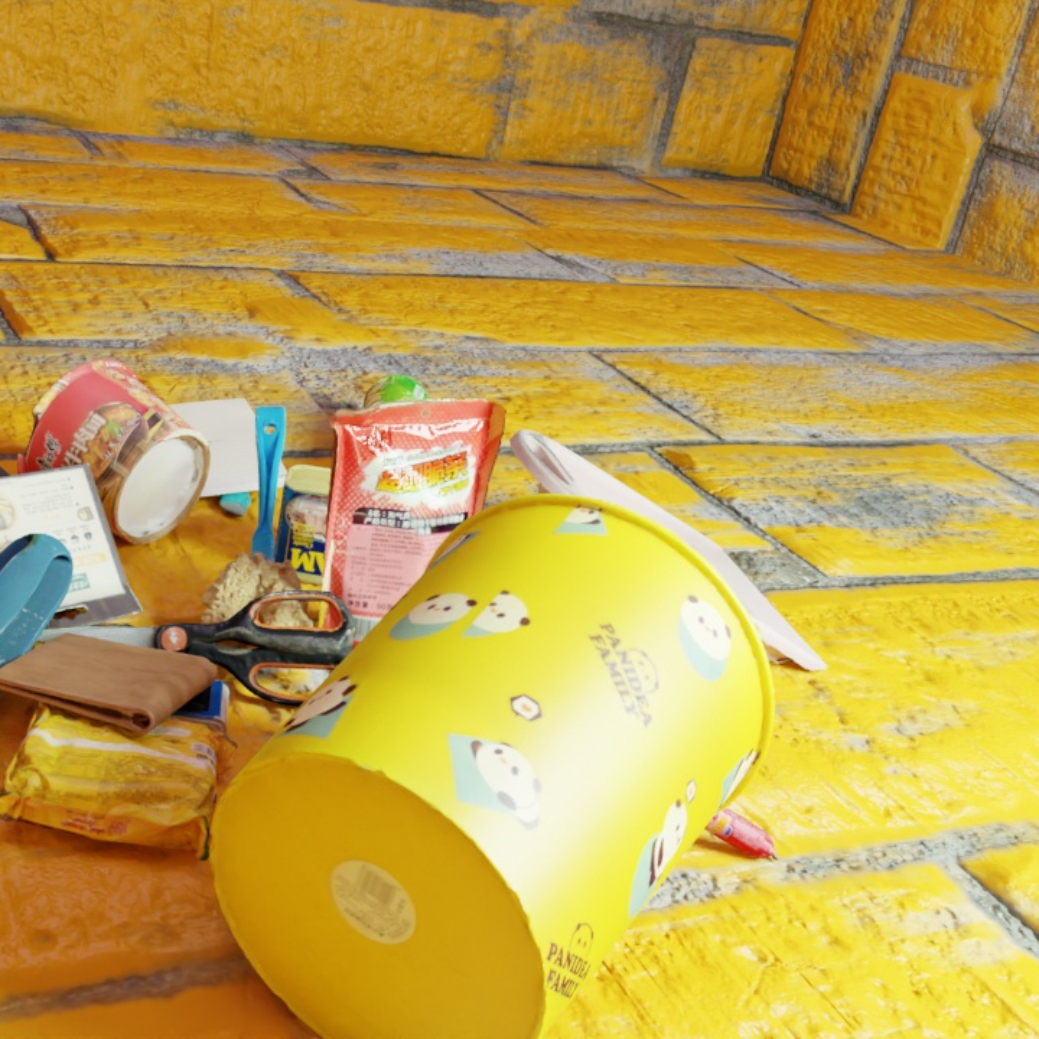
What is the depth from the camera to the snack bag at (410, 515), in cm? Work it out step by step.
Opposite edges: (363, 409), (363, 635)
Physical size across the view ~ 16.3 cm
Size in pixels = 635 - 409 = 226 px
Focal length ~ 1320 px
Depth = focal length * physical size / size in pixels = 1320 * 16.3 / 226 = 95.2 cm
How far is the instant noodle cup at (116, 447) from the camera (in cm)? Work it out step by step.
Opposite edges: (42, 396), (197, 500)
Physical size across the view ~ 15.8 cm
Size in pixels = sqrt((197 - 42)**2 + (500 - 396)**2) = 187 px
Depth = focal length * physical size / size in pixels = 1320 * 15.8 / 187 = 111.5 cm
